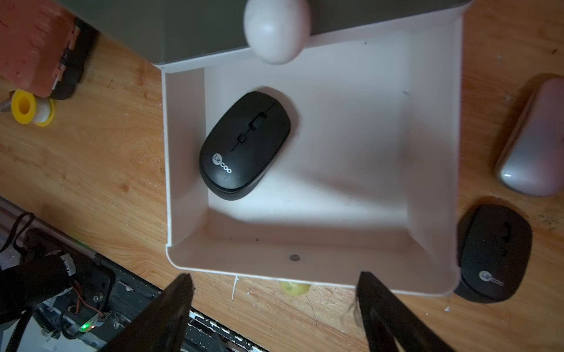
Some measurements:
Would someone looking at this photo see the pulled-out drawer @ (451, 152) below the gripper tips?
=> No.
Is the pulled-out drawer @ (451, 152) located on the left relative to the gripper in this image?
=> No.
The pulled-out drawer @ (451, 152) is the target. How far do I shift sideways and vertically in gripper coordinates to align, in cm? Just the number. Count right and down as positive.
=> [10.8, -4.3]
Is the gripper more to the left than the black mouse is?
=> No.
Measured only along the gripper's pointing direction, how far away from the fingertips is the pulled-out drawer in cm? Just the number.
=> 5.3
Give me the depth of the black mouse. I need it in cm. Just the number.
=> 16.5
